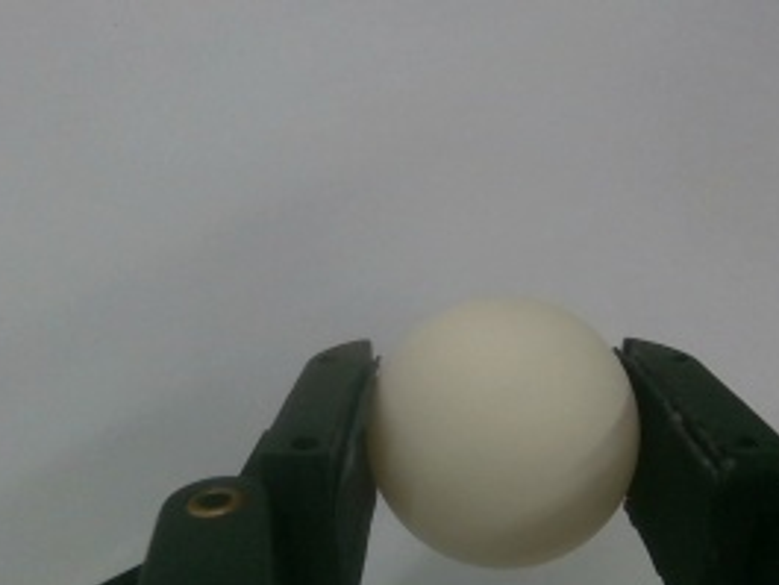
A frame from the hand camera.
Input: Across, is the white ball at (501,433) bigger than 0.02 m? Answer yes or no.
Output: Yes.
